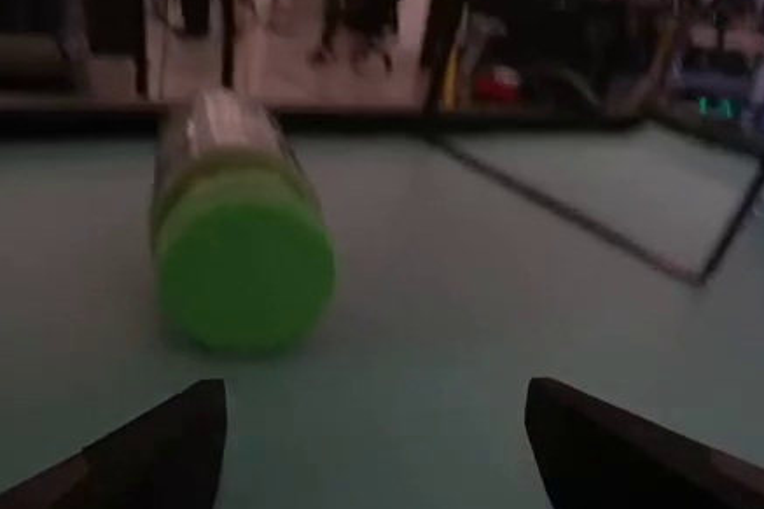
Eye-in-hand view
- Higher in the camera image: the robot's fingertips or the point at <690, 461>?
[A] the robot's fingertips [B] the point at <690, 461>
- A
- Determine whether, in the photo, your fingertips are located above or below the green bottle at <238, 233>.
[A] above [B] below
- B
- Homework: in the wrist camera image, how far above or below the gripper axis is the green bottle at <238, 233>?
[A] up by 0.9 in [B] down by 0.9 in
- A
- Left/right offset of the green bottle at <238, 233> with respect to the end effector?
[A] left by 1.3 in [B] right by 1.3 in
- A
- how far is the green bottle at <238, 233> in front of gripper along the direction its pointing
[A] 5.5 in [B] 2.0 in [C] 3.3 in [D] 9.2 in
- B
